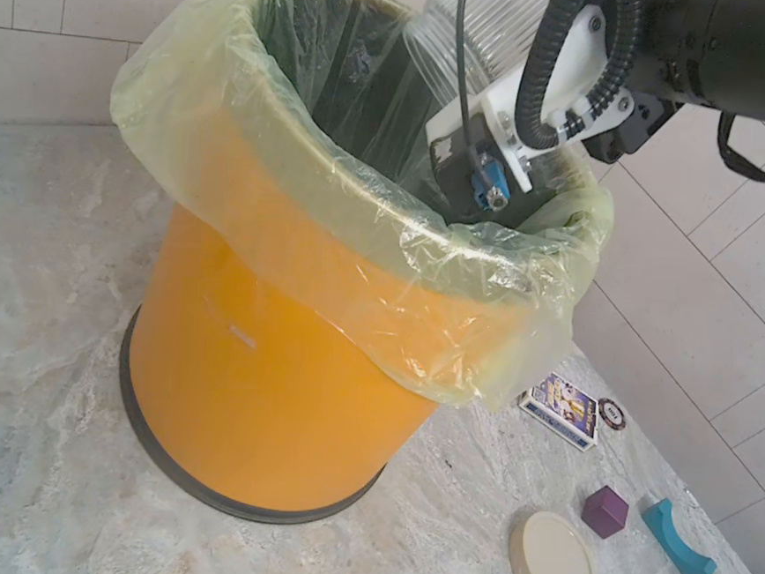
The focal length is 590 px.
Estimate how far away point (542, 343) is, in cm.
29.9
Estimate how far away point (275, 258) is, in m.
0.28
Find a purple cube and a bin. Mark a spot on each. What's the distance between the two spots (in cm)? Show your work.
Purple cube: at (605, 509), depth ~ 56.0 cm
Bin: at (330, 315), depth ~ 28.3 cm
Difference across the image ~ 29.1 cm
Depth difference = 56.0 - 28.3 = 27.7 cm
Distance = sqrt(difference across the image**2 + depth difference**2) = sqrt(29.1**2 + 27.7**2) = 40.2 cm
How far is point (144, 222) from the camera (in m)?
0.52
